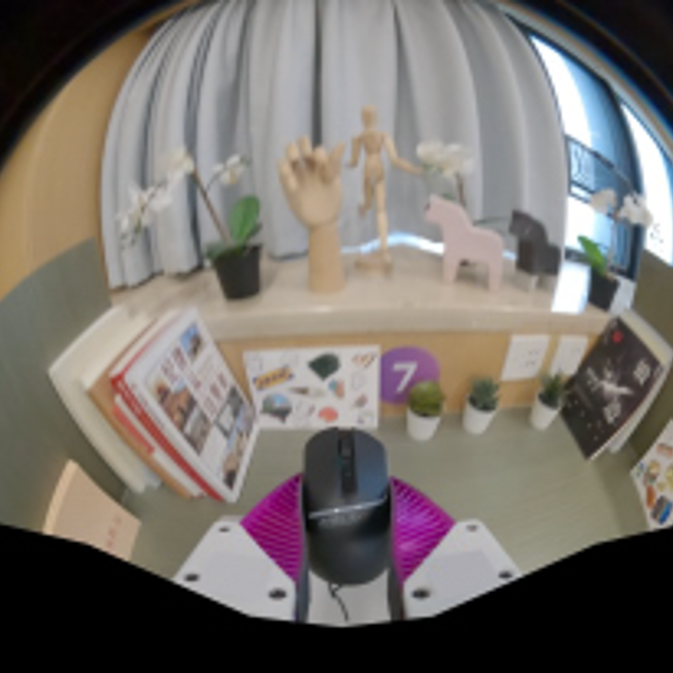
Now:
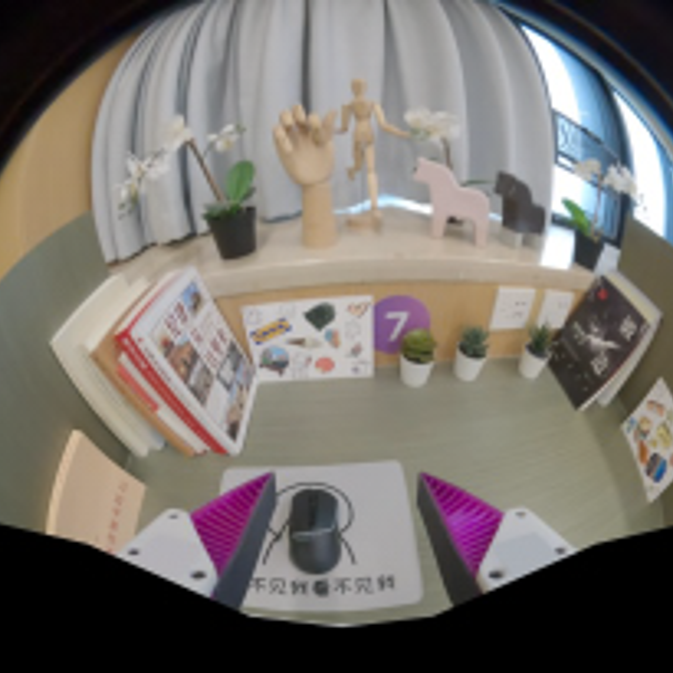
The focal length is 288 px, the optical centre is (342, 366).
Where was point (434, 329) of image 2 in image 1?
[443, 382]
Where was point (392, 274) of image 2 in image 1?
[400, 324]
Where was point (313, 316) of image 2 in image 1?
[317, 366]
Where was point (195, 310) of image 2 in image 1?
[194, 354]
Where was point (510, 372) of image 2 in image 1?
[521, 423]
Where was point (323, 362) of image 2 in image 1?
[326, 412]
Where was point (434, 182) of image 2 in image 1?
[447, 223]
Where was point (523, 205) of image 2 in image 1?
[538, 246]
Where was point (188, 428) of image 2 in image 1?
[184, 473]
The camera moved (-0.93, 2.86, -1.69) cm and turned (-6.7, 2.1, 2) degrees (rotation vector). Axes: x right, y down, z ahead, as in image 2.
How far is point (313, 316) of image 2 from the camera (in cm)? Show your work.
Match in image 1: (317, 366)
Lens distortion: small
With the camera's turn undone = (317, 366) rotated by (6.7, -2.1, -2) degrees = (306, 333)
Shift in y = 333 - 316 = 17 px
Pixels from centre = 333 - 366 = -33 px
Depth = (focal length * move down - pixels from centre * move ahead) / shift = (288 * 2.86 - (-33) * (-1.69)) / 17 = (823.68 - 55.77) / 17 = 767.91 / 17 = 45.2 cm
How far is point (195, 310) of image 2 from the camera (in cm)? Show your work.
Match in image 1: (194, 354)
Lens distortion: too large to triangulate
Estimated depth: about 36.1 cm
